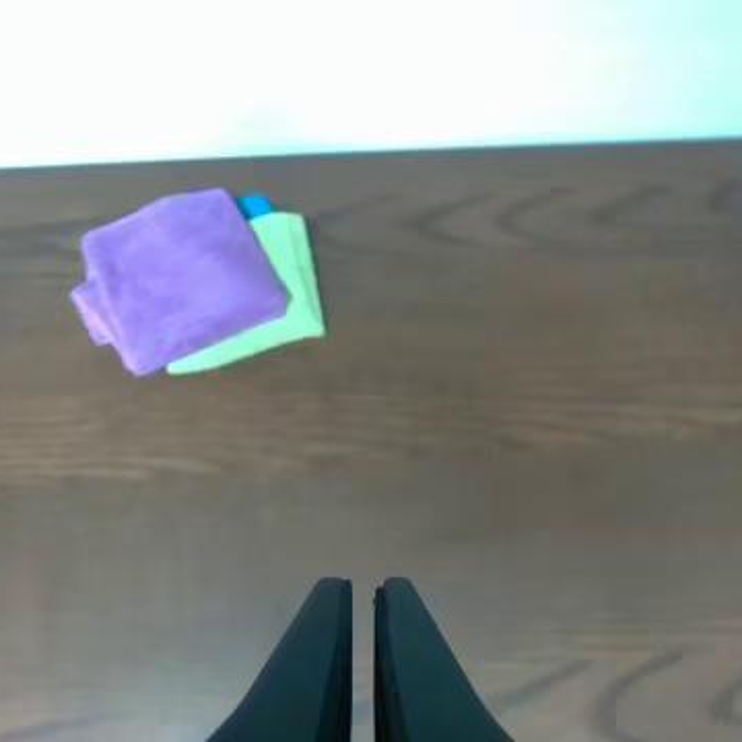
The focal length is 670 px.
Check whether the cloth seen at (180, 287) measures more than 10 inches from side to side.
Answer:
No
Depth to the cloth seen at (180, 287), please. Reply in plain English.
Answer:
Measured from the camera, the cloth seen at (180, 287) is 22.5 inches away.
